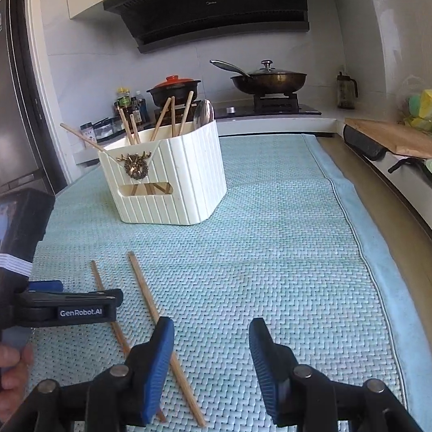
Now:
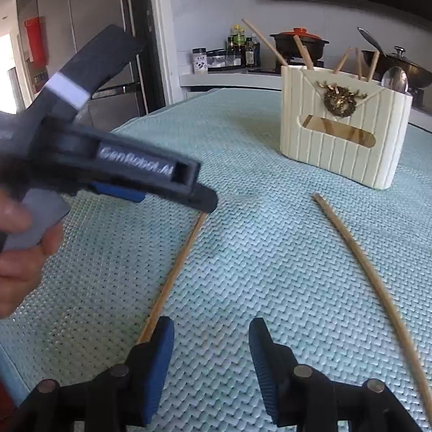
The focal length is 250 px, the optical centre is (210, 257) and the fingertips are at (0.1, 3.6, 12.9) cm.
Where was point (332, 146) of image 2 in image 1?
[147, 203]
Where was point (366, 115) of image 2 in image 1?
[157, 169]
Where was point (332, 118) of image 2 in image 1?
[137, 181]
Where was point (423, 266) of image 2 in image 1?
[218, 283]
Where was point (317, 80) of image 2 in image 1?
[117, 156]
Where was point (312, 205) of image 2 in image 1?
[127, 262]
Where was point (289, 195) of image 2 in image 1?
[112, 259]
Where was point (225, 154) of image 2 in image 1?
[82, 235]
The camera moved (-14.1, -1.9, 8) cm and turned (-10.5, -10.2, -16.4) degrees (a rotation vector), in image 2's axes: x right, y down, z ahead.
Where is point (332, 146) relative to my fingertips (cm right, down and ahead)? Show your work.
In image 1: (147, 203)
Lens distortion: too large to triangulate
Depth: about 25.0 cm
Right of the camera: about 14.6 cm
Down from the camera: about -13.2 cm
From the fingertips = (right, down, depth) - fingertips = (14.6, -13.2, 25.0) - (0.1, 3.6, 12.9) = (14.5, -16.8, 12.1) cm
Would closing now pinch that exact spot? no
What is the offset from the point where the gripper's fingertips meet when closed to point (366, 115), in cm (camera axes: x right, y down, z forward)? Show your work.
In image 1: (157, 169)
Lens distortion: too large to triangulate
Depth: about 19.6 cm
Right of the camera: about 16.6 cm
Down from the camera: about -15.1 cm
From the fingertips = (right, down, depth) - fingertips = (16.6, -15.1, 19.6) - (0.1, 3.6, 12.9) = (16.5, -18.7, 6.7) cm
Would closing now pinch that exact spot? no
